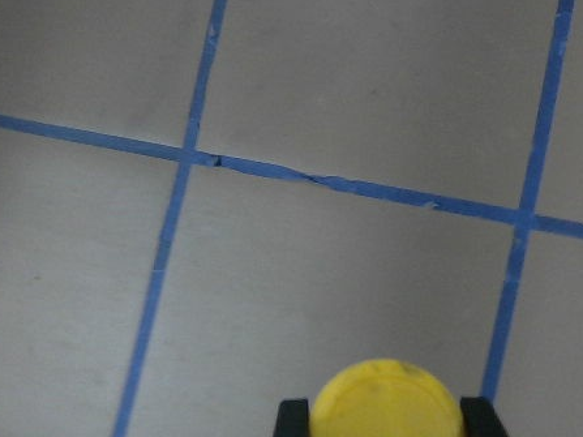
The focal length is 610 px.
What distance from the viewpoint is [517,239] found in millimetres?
381

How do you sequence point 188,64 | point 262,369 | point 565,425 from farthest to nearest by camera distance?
point 188,64
point 262,369
point 565,425

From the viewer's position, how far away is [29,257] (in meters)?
0.471

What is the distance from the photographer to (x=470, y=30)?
39.8 centimetres

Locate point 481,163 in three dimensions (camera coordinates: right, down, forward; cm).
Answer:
(12.5, -3.6, 39.0)

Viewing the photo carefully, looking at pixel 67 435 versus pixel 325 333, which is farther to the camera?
pixel 67 435

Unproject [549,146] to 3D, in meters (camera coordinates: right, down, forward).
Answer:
(0.166, -0.046, 0.379)

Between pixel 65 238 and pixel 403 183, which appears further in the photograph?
pixel 65 238

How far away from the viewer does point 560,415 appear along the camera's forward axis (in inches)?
14.40

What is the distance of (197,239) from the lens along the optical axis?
438 millimetres

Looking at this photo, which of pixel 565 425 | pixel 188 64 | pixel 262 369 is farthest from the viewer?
pixel 188 64

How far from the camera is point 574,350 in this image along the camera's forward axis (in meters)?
0.367

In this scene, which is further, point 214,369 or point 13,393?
point 13,393

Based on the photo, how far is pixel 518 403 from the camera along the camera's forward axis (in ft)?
1.223

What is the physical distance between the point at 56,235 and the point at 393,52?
0.280 metres

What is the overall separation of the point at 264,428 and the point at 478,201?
8.25 inches

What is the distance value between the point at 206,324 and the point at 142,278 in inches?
2.31

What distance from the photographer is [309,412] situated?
146 mm

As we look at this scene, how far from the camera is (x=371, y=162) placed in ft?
1.342

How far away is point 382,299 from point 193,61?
219mm

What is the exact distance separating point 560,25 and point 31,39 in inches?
15.31

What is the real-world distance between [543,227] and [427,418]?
0.911 ft

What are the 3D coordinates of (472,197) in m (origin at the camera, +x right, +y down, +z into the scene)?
(0.119, -0.014, 0.390)
